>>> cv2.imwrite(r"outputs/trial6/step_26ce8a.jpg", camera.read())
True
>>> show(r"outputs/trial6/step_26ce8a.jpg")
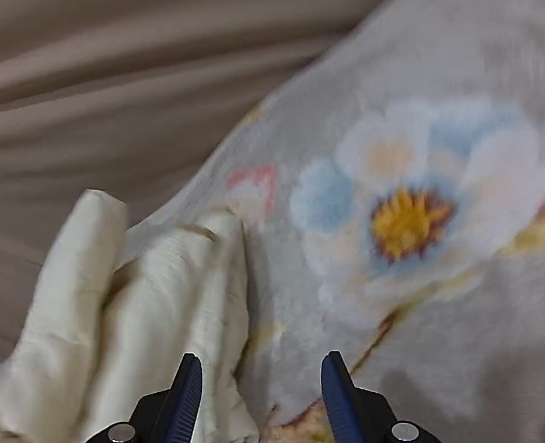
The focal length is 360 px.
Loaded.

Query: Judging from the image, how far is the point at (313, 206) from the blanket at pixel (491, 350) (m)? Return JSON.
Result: {"result_m": 0.16}
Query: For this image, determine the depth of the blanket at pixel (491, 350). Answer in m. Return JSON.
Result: {"result_m": 0.12}
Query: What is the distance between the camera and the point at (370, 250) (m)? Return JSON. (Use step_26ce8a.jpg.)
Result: {"result_m": 0.20}
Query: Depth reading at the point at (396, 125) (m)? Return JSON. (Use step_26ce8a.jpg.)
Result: {"result_m": 0.23}
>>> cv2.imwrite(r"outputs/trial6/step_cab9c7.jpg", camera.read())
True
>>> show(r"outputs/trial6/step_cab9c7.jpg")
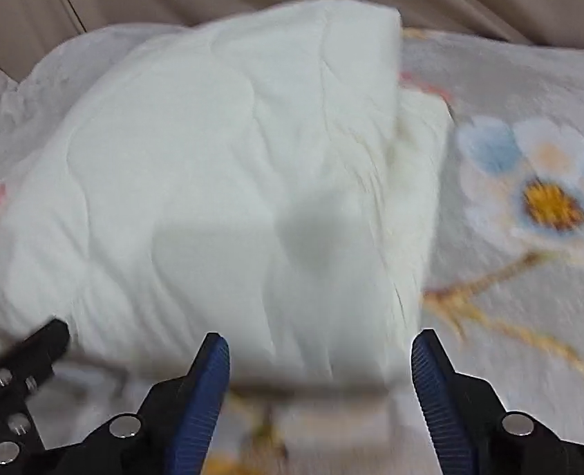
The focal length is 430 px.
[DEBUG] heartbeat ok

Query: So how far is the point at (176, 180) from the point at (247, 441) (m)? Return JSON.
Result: {"result_m": 0.13}
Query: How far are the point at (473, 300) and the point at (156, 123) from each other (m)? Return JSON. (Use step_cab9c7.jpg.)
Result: {"result_m": 0.20}
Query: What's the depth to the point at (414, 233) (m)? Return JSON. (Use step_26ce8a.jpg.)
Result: {"result_m": 0.19}
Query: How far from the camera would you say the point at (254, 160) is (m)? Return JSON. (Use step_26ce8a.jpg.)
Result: {"result_m": 0.35}
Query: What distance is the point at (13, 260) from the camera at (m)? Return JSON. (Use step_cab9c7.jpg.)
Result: {"result_m": 0.19}
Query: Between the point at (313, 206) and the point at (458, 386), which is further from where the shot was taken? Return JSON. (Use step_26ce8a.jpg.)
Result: {"result": "point at (313, 206)"}
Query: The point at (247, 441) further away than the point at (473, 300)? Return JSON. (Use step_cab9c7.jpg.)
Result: {"result": false}
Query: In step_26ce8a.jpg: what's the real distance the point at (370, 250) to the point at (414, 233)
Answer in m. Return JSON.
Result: {"result_m": 0.03}
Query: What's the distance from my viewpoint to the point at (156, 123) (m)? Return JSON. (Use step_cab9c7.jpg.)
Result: {"result_m": 0.20}
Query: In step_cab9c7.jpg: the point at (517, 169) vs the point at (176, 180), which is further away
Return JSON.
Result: {"result": "point at (517, 169)"}
